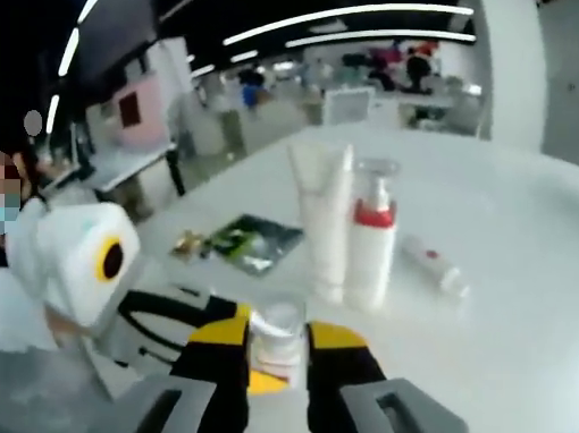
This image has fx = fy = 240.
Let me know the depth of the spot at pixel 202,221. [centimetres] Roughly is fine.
49 centimetres
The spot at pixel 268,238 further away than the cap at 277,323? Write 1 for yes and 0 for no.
1
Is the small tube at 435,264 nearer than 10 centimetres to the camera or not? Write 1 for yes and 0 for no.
0
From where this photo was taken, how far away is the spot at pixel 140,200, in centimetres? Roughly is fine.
169 centimetres
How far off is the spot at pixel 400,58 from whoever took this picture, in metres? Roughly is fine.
2.73 metres
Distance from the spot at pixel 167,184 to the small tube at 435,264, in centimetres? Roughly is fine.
190 centimetres
